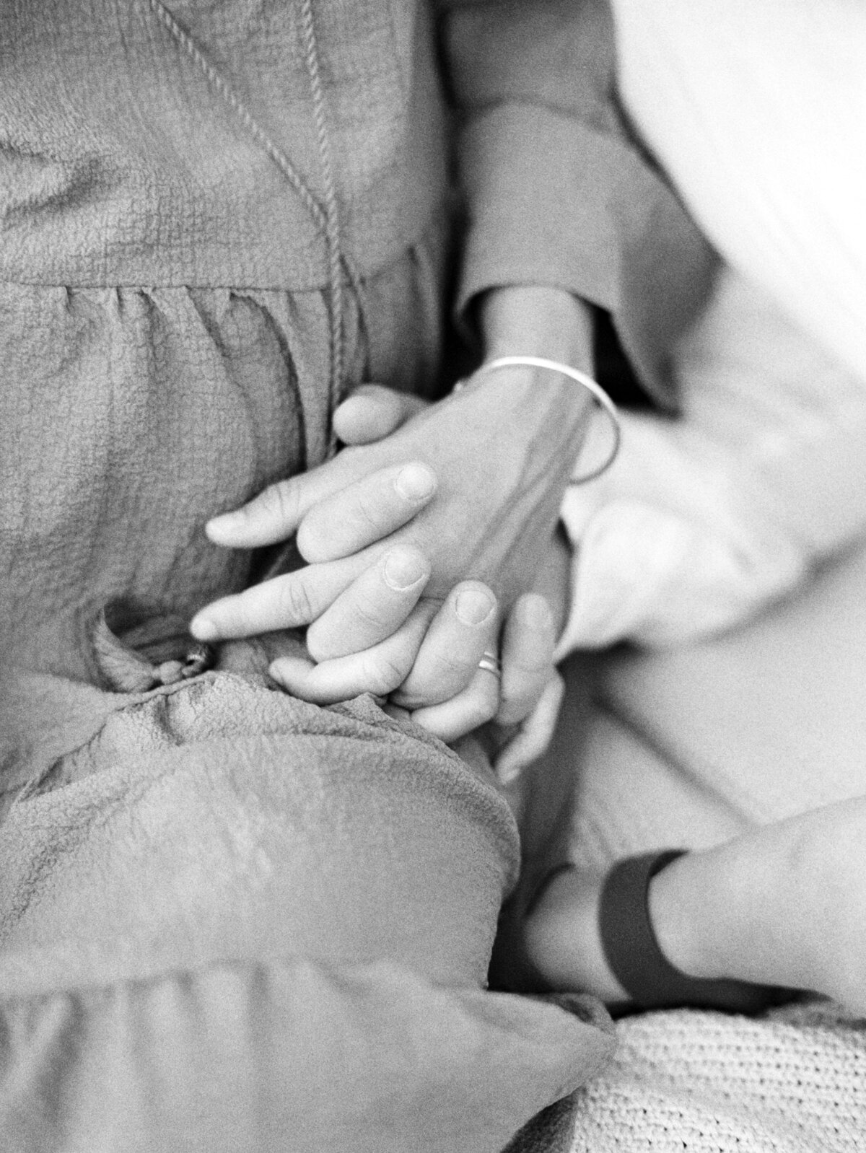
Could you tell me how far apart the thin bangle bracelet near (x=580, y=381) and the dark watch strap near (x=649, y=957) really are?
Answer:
My estimate is 23.6 cm.
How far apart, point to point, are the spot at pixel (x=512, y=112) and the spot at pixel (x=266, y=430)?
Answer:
Around 21.2 cm, point to point.
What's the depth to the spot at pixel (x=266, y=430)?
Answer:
Maybe 63.4 cm.
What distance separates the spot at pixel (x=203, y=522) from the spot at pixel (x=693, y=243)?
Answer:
Straight line: 28.7 cm.
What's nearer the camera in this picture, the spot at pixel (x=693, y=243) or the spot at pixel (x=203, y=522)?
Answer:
The spot at pixel (x=203, y=522) is closer to the camera.
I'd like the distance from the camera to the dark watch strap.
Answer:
Depth: 64.0 cm.
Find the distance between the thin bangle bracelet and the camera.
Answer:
Its depth is about 69.1 cm.
